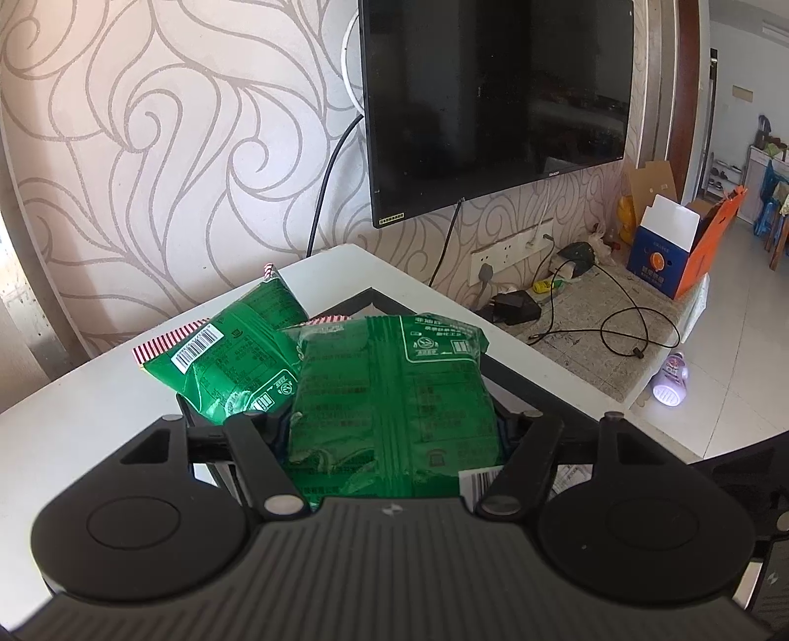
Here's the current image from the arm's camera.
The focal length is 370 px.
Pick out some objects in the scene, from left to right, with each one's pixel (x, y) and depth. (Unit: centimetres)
- black flat-screen television: [466, 99]; 48.8 cm
- white power strip: [512, 250]; 90.2 cm
- black power adapter: [518, 307]; 87.6 cm
- yellow plastic bag: [626, 214]; 118.2 cm
- purple plastic bottle: [668, 386]; 119.3 cm

